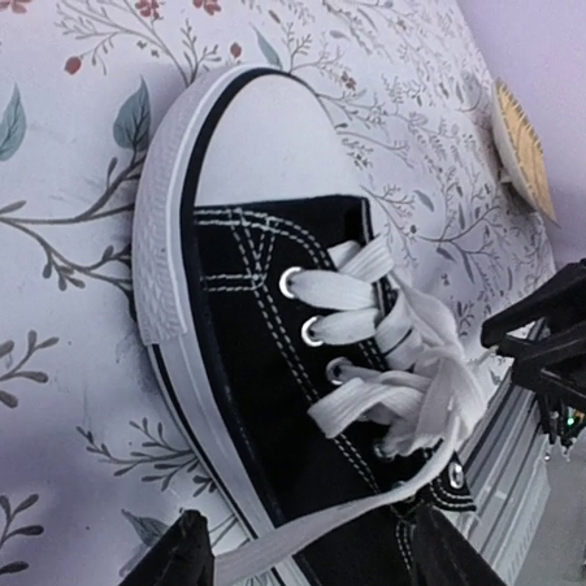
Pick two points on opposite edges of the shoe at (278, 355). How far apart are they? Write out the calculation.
Physical size: about 9.0 cm
Edge pixels: (164, 389), (443, 306)
Size in pixels = sqrt((443 - 164)^2 + (389 - 306)^2) = 291 px
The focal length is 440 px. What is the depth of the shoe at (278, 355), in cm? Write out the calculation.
Distance = focal length * physical size / size in pixels = 440 * 9.0 / 291 = 13.6 cm
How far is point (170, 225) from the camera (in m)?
0.113
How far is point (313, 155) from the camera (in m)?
0.134
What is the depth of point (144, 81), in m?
0.141
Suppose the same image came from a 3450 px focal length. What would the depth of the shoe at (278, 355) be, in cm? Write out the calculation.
Distance = focal length * physical size / size in pixels = 3450 * 9.0 / 291 = 106.7 cm
